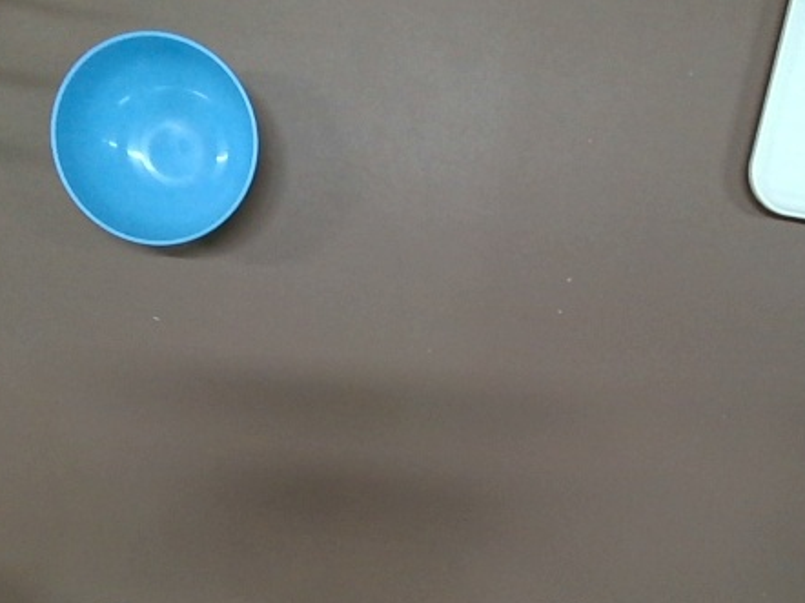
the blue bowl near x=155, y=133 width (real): 13.3 centimetres.
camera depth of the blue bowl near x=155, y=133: 49.3 centimetres.
